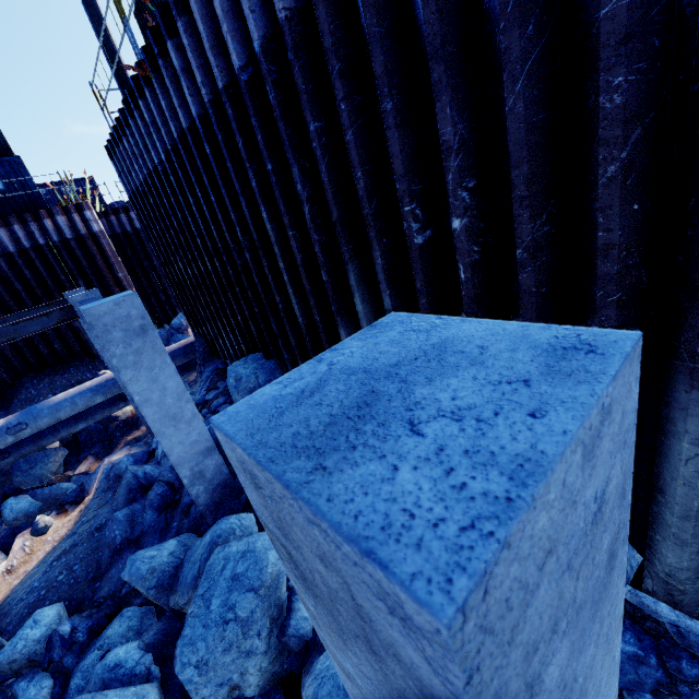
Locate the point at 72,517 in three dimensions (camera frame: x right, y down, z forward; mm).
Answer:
(-6486, 3927, 8188)

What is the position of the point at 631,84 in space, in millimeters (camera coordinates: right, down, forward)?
(1437, -1348, 1779)

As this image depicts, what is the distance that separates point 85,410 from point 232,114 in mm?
10130

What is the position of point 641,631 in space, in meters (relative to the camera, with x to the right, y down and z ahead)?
(1.82, 1.76, 2.18)

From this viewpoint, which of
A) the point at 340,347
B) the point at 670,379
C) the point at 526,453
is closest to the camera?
the point at 526,453

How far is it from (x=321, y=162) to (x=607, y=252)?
2.71m

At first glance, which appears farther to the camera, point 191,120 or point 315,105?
point 191,120

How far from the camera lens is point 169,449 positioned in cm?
492

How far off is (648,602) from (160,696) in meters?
4.41

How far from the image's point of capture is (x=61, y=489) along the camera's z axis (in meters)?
9.05

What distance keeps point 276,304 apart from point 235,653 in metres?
4.59

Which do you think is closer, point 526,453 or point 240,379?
point 526,453

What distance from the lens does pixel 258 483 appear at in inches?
25.9

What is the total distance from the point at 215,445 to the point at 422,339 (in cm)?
580

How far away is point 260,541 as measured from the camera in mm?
3551

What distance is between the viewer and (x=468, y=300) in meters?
3.04

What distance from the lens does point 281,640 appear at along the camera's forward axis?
3.29 m

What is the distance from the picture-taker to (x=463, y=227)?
2.77 meters

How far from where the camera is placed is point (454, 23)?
2260 mm

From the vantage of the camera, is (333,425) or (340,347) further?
(340,347)

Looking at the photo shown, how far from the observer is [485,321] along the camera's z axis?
83cm

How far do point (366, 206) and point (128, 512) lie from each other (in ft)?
22.2

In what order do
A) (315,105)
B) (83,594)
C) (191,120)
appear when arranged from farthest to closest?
(83,594) → (191,120) → (315,105)
